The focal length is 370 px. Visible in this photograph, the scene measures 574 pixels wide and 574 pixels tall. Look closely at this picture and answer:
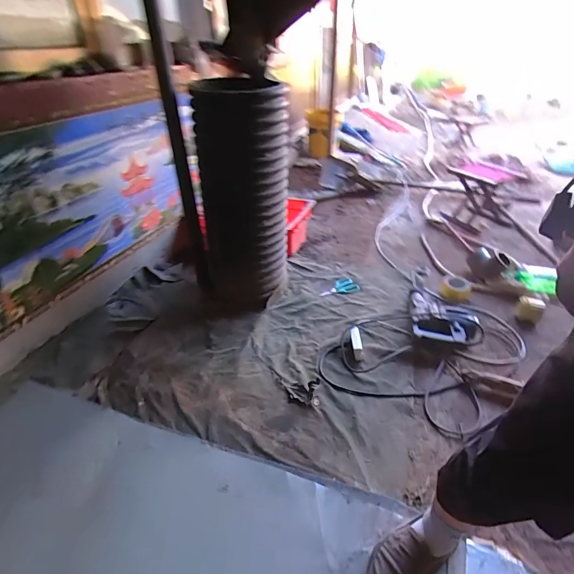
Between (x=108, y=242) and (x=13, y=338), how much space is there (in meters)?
0.479

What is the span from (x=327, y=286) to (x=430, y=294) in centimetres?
42.8

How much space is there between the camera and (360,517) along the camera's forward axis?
0.874 m

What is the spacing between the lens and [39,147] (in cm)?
113.6

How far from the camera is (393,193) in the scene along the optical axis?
8.001 ft

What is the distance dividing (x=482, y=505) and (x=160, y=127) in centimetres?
159.9

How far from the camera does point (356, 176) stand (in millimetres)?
2522

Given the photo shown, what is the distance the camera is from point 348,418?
110.7cm

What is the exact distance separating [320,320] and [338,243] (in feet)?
2.022

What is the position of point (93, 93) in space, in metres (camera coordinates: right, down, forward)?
(-0.645, -0.647, 1.243)

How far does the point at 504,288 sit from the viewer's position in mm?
1526

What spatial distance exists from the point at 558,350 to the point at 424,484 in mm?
651

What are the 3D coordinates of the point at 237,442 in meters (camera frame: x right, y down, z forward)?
(-0.140, 0.438, 1.046)

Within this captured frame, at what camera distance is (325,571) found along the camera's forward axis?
2.589 ft

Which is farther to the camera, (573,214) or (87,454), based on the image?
(87,454)

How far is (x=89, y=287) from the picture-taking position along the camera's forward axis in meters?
1.407

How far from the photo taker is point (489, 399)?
3.722ft

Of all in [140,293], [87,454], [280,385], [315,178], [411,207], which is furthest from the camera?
[315,178]

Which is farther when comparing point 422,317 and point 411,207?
point 411,207

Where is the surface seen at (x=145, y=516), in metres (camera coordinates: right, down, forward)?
(-0.345, 0.558, 0.905)

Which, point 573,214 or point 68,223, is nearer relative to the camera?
point 573,214

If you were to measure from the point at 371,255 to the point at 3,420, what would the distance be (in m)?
1.519

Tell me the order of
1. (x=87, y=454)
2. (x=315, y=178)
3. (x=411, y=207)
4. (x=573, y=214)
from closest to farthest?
1. (x=573, y=214)
2. (x=87, y=454)
3. (x=411, y=207)
4. (x=315, y=178)
